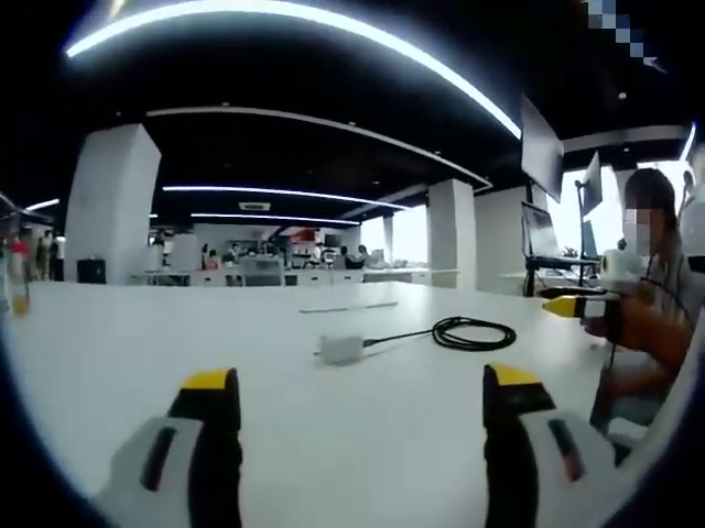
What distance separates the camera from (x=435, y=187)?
5019mm

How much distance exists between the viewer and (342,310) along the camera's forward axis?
0.595m

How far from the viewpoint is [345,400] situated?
7.52 inches

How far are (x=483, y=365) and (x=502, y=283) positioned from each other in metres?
5.401

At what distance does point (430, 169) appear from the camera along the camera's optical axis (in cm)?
436.2

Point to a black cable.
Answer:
(441, 333)

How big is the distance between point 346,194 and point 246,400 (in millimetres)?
5779

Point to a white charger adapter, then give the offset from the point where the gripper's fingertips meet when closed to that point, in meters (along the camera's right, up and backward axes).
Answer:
[339, 350], offset (-0.019, -0.059, -0.151)

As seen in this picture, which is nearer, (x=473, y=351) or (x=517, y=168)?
(x=473, y=351)

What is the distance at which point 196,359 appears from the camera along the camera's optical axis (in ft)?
0.784

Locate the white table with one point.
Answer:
(132,352)

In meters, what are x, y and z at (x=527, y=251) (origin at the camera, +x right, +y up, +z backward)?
(0.713, 0.047, -0.784)

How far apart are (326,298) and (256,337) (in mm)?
435

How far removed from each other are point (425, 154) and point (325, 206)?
3.357 m

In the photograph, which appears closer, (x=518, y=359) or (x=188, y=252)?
(x=518, y=359)

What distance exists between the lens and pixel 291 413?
6.53 inches

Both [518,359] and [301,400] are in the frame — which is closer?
[301,400]

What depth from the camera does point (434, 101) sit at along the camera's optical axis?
226.3 centimetres

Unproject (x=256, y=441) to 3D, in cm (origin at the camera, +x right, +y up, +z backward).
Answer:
(-7.4, -13.2, -12.1)

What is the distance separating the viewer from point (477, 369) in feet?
0.766
